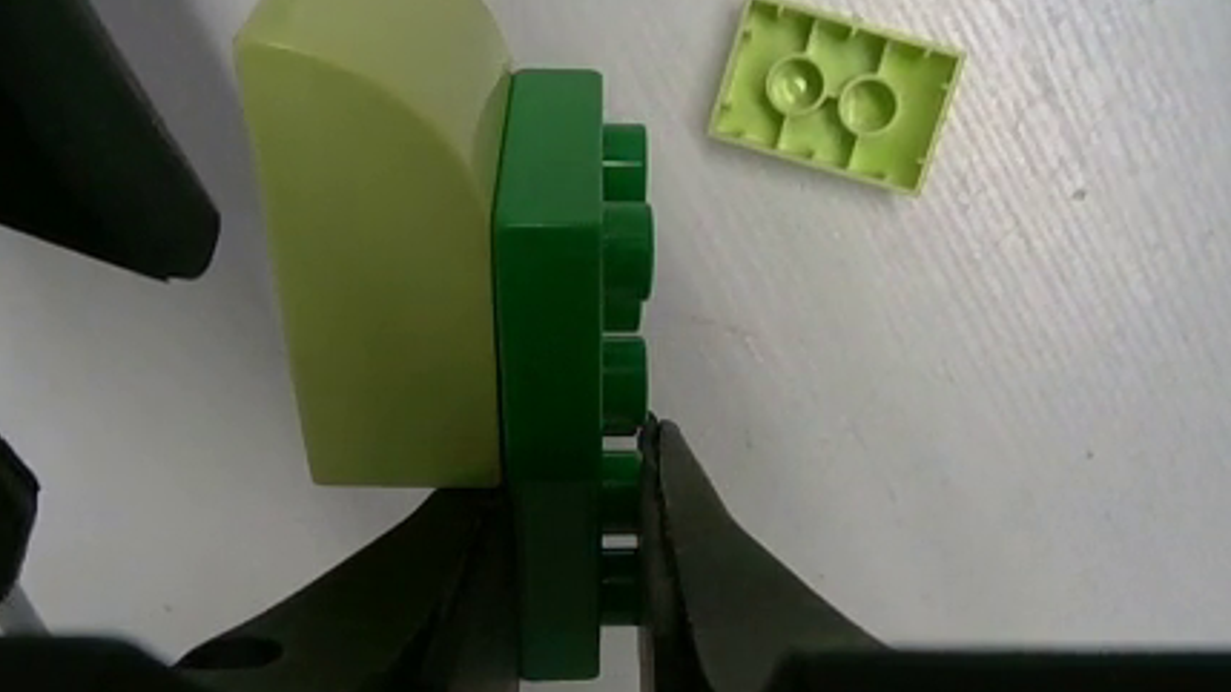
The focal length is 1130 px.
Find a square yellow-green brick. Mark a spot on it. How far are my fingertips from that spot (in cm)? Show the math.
Where the fingertips would meet: pixel (587, 447), depth ≈ 14.9 cm
Square yellow-green brick: pixel (842, 96), depth ≈ 23.8 cm
Forward = object depth − fingertip depth = 23.8 − 14.9 = 8.9 cm
Right of the fingertips ≈ 5.0 cm
Down from the fingertips ≈ -6.4 cm
Straight-line distance = √(forward² + right² + down²) = √(8.9² + 5.0² + (-6.4)²) = 12.0 cm
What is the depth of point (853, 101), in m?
0.24
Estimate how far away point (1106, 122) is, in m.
0.25
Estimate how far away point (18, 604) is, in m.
0.31
